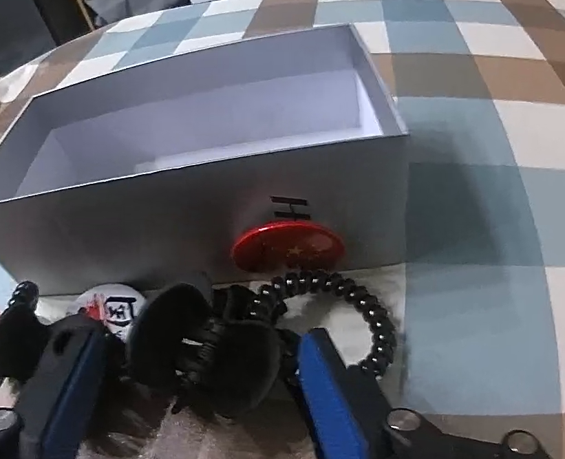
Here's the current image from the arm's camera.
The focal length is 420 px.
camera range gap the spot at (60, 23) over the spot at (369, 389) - 152.1 cm
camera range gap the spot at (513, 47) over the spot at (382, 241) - 11.8 cm
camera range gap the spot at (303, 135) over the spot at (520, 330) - 8.4 cm
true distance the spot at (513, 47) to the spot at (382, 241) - 23.9 cm
